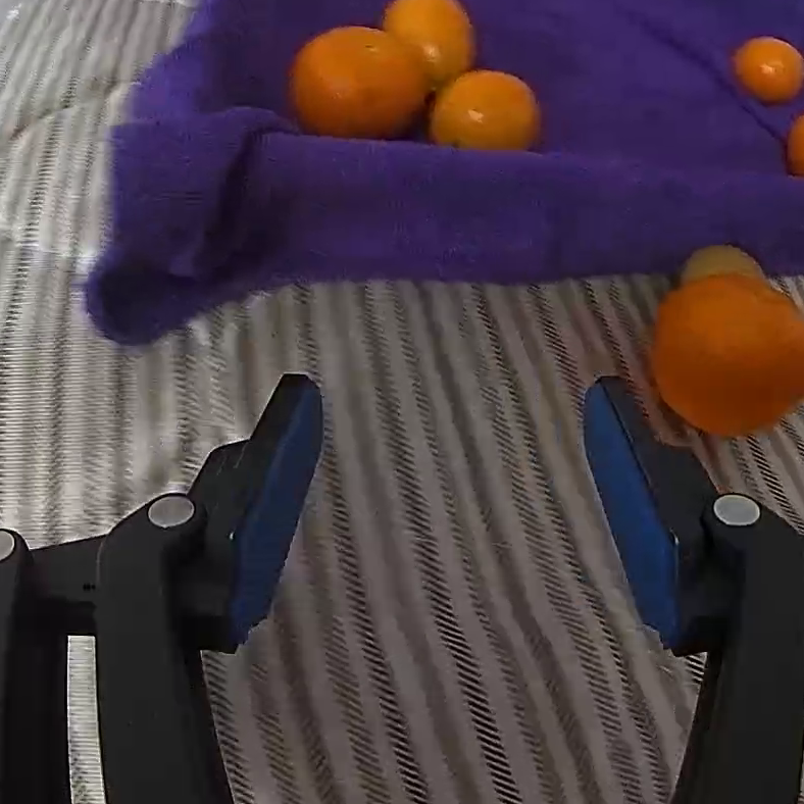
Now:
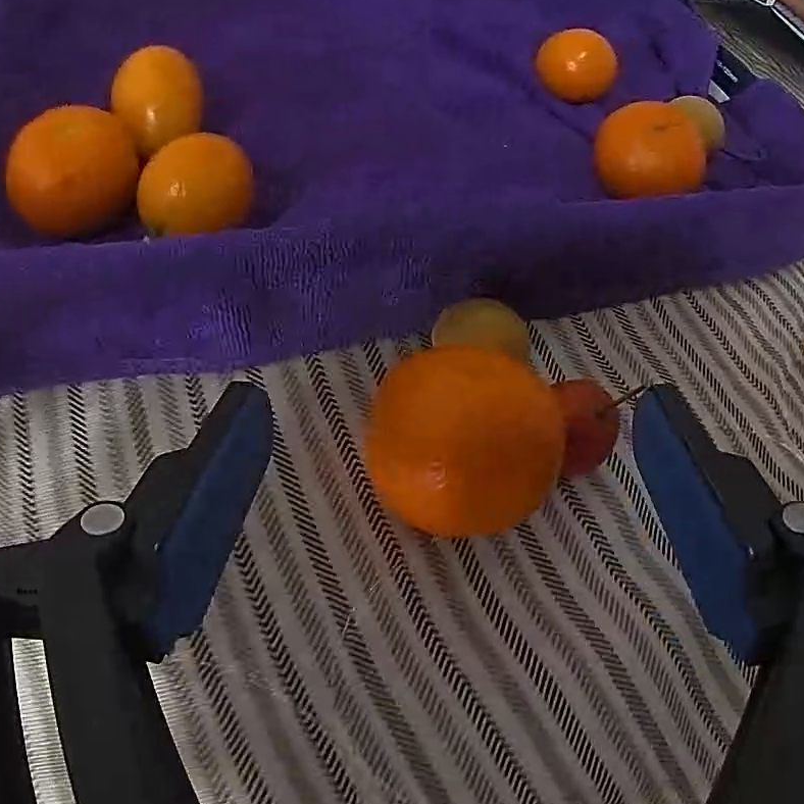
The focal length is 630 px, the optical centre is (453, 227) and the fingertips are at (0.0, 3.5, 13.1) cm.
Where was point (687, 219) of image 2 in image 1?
out of view
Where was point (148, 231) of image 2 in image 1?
[439, 150]
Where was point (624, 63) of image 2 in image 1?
out of view
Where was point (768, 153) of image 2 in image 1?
out of view
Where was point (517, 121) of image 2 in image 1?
[721, 111]
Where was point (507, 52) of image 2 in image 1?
[708, 50]
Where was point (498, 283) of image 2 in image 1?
[732, 237]
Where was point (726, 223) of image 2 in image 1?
out of view
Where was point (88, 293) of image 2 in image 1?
[400, 191]
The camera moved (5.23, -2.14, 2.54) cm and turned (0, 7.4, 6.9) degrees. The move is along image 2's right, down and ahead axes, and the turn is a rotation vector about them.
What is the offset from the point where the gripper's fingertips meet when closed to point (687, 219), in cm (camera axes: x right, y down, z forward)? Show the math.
In image 1: out of view, so can't triangulate
Depth ≈ 17.9 cm
Right of the camera ≈ 7.0 cm
Down from the camera ≈ -0.2 cm
From the fingertips = (right, down, depth) − fingertips = (7.0, -0.2, 17.9) − (0.0, 3.5, 13.1) = (7.0, -3.7, 4.8) cm
Between the fingers? no
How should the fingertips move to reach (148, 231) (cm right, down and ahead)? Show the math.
In image 1: (439, 150)
Lens distortion: too large to triangulate
Depth ≈ 15.5 cm
Right of the camera ≈ -8.2 cm
Down from the camera ≈ 0.1 cm
From the fingertips = (right, down, depth) − fingertips = (-8.2, 0.1, 15.5) − (0.0, 3.5, 13.1) = (-8.2, -3.4, 2.4) cm
Between the fingers? no
